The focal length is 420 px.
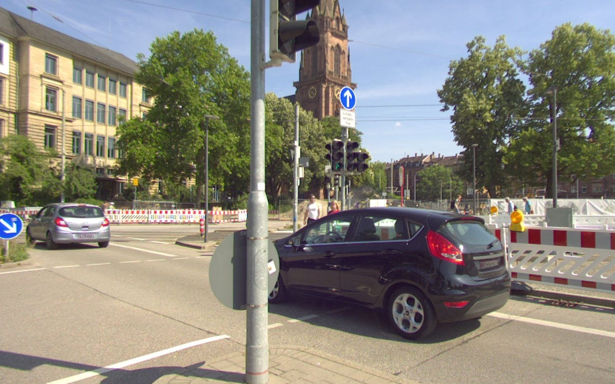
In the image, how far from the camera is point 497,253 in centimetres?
403

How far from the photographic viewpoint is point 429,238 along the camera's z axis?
5.47 meters

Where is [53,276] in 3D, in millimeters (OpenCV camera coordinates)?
(-5018, 1636, 8739)

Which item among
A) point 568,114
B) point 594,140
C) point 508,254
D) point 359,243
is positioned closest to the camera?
point 508,254

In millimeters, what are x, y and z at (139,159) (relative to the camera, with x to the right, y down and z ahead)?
(-17091, -3222, 44536)

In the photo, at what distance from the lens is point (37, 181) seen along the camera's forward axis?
141ft

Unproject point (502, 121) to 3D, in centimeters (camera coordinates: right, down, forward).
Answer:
(2121, -745, 4448)

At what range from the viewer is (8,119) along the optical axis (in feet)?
162

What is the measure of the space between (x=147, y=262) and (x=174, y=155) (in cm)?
3662

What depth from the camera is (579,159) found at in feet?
130

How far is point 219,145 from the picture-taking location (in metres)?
45.0

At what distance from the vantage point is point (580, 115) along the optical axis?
4249 centimetres

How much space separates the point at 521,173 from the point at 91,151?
53554 millimetres

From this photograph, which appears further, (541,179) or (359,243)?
(541,179)

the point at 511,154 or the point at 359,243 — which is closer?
the point at 359,243

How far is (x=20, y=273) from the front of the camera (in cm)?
923

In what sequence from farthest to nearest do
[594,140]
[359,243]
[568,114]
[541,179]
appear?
[541,179] > [594,140] > [568,114] > [359,243]

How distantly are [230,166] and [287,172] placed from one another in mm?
9879

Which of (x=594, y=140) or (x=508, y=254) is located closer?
(x=508, y=254)

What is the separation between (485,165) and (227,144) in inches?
1101

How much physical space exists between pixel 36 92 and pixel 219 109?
20733mm

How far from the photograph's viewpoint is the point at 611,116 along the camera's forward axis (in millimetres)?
40913

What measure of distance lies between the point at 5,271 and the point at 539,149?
144 ft
